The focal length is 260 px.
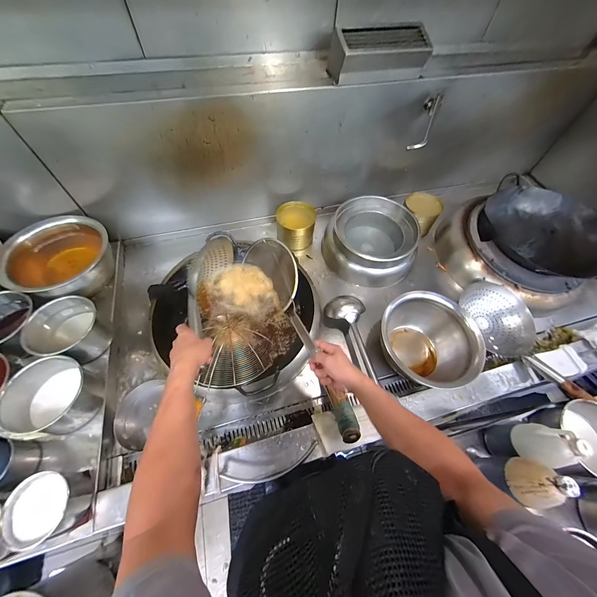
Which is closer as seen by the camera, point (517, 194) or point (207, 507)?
point (517, 194)

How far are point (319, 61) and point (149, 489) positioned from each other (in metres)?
1.156

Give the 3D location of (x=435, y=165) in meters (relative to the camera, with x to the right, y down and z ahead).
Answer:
(0.791, -0.765, 1.485)

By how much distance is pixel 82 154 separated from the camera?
0.779m

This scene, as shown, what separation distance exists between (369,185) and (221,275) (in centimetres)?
86.7

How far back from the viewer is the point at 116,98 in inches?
30.44

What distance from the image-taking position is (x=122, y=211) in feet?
3.219

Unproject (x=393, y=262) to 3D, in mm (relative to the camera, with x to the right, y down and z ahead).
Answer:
(363, -136, 982)

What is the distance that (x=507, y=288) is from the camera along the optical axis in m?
0.916

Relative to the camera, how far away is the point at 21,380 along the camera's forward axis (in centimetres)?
63.4

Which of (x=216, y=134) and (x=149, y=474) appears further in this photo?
(x=216, y=134)

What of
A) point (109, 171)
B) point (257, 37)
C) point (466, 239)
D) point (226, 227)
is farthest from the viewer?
point (226, 227)

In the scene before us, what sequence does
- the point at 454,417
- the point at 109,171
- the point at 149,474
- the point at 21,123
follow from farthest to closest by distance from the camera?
the point at 454,417 → the point at 109,171 → the point at 21,123 → the point at 149,474

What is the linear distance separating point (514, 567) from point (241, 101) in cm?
102.4

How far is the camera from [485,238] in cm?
99.2

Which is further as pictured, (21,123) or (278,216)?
(278,216)

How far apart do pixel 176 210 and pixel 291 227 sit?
1.584 feet

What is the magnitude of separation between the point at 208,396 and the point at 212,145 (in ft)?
2.586

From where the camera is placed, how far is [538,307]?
967 millimetres

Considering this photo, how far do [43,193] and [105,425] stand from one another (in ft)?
2.727

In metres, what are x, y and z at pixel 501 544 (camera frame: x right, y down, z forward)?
(0.170, 0.205, 0.215)

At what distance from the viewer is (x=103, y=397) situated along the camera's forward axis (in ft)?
2.391

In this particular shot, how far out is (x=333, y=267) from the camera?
1043mm
